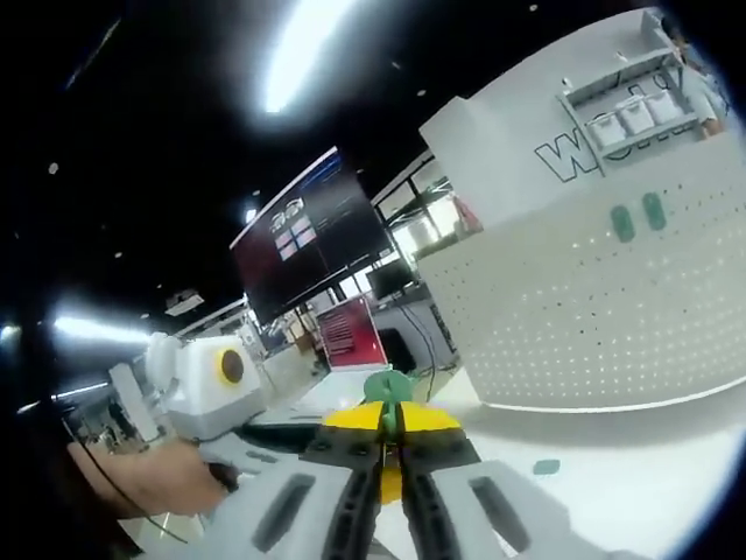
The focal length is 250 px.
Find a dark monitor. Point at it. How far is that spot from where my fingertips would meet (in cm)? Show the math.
Where the fingertips would meet: at (408, 388), depth ~ 12.8 cm
Dark monitor: at (389, 279), depth ~ 301.8 cm
Forward = object depth - fingertip depth = 301.8 - 12.8 = 289.0 cm
Right of the fingertips ~ 0.8 cm
Down from the fingertips ~ -15.0 cm
Total distance = sqrt(forward**2 + right**2 + down**2) = sqrt(289.0**2 + 0.8**2 + (-15.0)**2) = 289.4 cm
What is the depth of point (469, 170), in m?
2.546
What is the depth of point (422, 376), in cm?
255.2
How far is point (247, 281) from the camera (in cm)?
83.8
